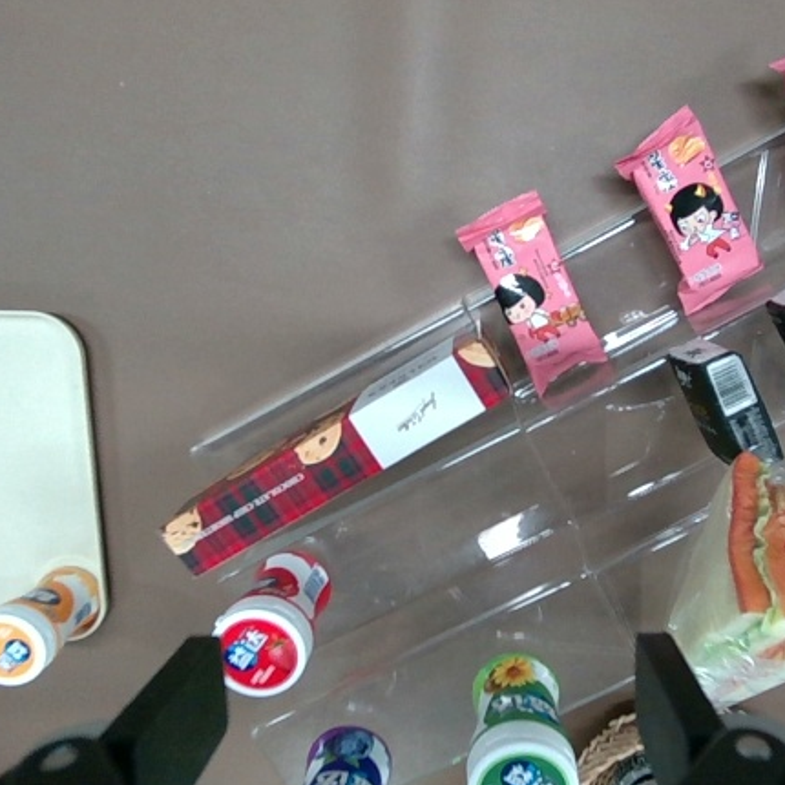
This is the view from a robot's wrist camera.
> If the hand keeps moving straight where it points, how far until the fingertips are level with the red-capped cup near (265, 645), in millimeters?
223mm
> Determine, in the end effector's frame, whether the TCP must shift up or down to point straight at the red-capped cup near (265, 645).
down
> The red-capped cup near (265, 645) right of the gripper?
no
